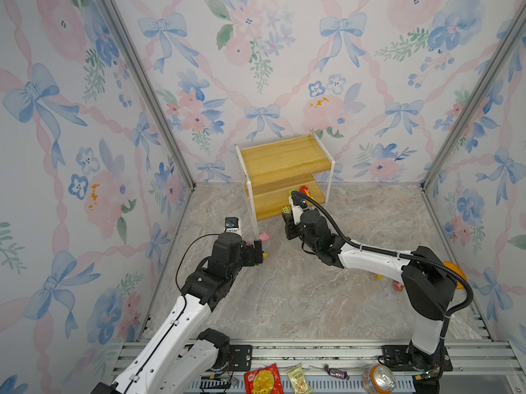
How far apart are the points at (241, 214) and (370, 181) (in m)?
0.673
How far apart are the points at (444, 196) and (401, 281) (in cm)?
79.0
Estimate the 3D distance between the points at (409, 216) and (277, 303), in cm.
70.0
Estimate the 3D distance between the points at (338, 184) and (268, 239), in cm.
48.8
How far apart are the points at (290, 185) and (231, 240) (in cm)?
48.7
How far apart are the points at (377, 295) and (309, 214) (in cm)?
44.3
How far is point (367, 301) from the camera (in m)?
0.875
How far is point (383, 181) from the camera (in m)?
1.271
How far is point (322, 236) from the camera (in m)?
0.671
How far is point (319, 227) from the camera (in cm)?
64.7
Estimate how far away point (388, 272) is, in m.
0.545
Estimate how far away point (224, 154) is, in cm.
112.9
